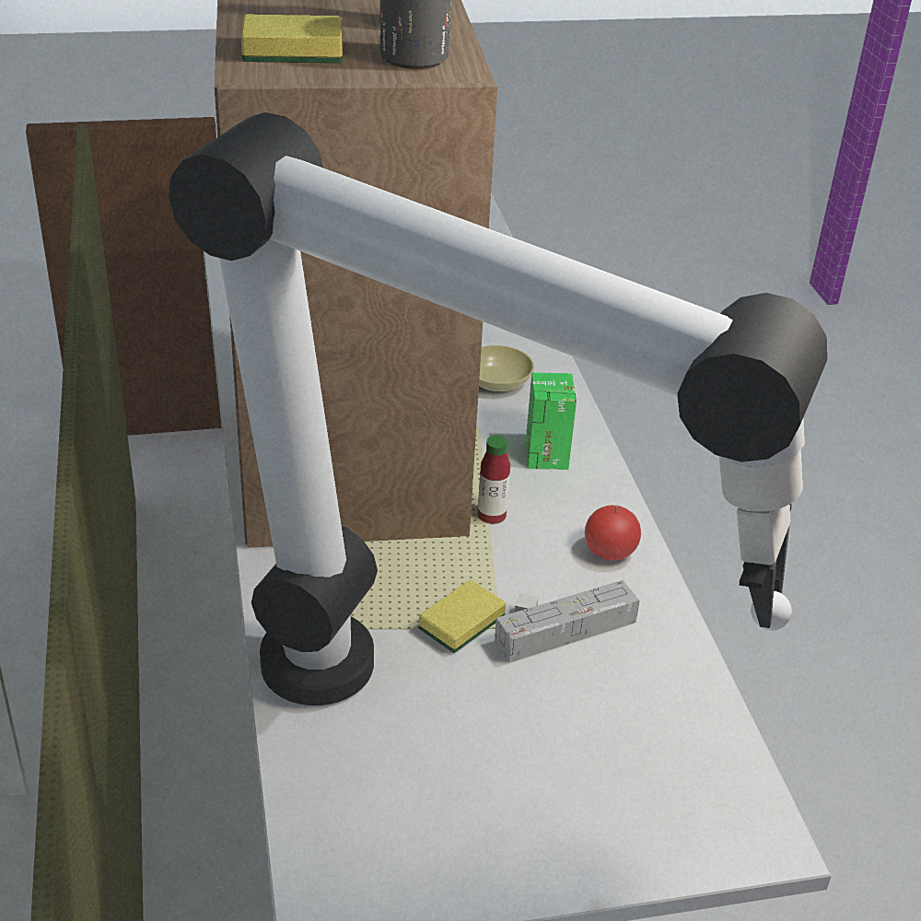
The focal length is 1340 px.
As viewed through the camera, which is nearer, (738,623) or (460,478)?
(460,478)

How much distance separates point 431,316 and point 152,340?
71.04 inches

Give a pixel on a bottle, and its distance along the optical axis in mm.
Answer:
(494,481), 1877 mm

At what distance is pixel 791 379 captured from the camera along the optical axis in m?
1.125

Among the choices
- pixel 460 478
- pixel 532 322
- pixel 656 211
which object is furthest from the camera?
pixel 656 211

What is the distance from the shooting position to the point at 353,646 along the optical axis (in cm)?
166.7

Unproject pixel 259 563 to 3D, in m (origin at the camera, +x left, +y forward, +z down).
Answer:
(0.275, 1.836, 0.140)

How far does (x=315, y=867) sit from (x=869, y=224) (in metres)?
3.798

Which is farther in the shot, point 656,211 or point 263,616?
point 656,211

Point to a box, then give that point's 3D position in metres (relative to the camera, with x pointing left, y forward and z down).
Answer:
(565, 621), at (-0.134, 1.710, 0.205)

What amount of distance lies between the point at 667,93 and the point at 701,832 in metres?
4.534

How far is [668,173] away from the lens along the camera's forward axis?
492.6 centimetres

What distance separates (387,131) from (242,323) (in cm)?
31.1

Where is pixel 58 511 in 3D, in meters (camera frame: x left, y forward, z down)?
(0.513, 1.713, 0.065)

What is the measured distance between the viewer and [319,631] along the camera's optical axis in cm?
155.6

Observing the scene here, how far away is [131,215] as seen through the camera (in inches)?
122.72

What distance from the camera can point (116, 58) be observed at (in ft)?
18.390

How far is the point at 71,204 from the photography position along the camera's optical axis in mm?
3071

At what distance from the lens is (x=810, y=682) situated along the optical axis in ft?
9.425
